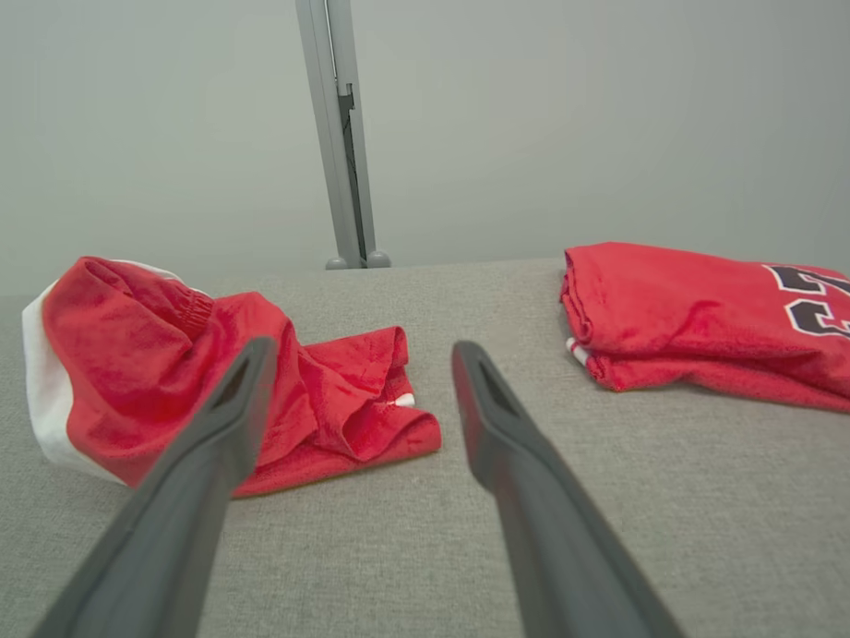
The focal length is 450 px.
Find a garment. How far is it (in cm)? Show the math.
Position in the image: (135, 340)
Edges: (25, 347), (436, 449)
Size in pixels = sqrt((436 - 25)^2 + (449 - 347)^2) = 423 px
True size ≈ 19.8 cm
Depth = focal length * true size / size in pixels = 450 * 19.8 / 423 = 21.1 cm
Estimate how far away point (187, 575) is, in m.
0.061
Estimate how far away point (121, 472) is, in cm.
19.3
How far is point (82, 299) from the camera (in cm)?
19.9
